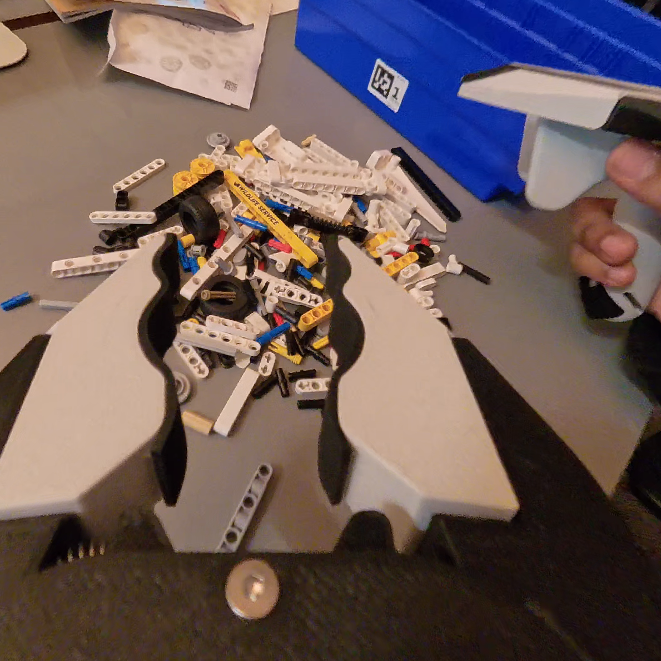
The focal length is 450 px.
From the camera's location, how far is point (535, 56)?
0.476m

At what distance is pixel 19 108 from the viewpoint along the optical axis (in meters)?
0.304

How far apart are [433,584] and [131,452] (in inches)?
1.74

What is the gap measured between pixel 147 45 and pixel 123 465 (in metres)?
0.417

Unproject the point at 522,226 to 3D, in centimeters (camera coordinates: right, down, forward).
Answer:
(14.9, -8.9, 38.5)

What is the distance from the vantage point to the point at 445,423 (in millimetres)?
80

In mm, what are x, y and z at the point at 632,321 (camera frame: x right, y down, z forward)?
(194, -11, 335)

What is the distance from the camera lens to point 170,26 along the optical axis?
378mm

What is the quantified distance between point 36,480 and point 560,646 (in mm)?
67

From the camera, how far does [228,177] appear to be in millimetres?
304

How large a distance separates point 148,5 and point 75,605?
0.483 metres

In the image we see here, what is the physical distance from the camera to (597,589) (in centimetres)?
6.4

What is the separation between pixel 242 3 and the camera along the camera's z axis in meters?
0.463

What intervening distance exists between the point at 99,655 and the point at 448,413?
5.9 cm

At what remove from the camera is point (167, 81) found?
0.349m

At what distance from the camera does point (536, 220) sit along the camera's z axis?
39.3 cm

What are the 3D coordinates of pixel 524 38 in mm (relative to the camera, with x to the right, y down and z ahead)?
(194, -308, 471)
